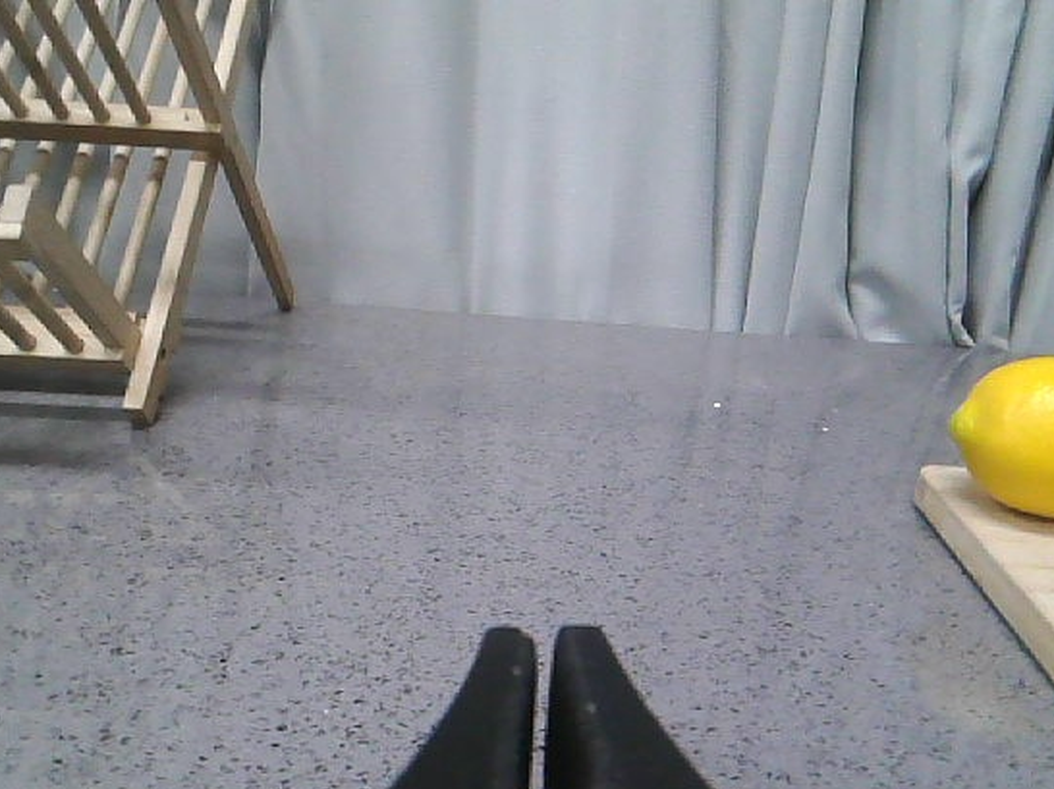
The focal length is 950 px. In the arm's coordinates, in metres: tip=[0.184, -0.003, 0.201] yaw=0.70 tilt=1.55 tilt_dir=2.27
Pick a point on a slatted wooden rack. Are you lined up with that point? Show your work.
Slatted wooden rack: pixel (53, 278)
Spot straight below the gripper: below the picture
Gap right in the picture ~ -0.207 m
Gap up in the picture ~ 0.309 m
Picture right, in the arm's axes = (cos(yaw), sin(yaw)) = (cos(0.70), sin(0.70)) = (0.765, 0.644)
Picture up, in the arm's axes = (-sin(yaw), cos(yaw)) = (-0.644, 0.765)
Move = gap right * picture right + gap up * picture up = -0.207 * (0.765, 0.644) + 0.309 * (-0.644, 0.765) = (-0.357, 0.103) m
New position = tip + move = (0.184, -0.003) + (-0.357, 0.103) = (-0.173, 0.100) m
Length of the move = sqrt((-0.357)**2 + 0.103**2) = 0.372 m
Lined up (within 0.02 m)? 0.372 >= 0.02, so no
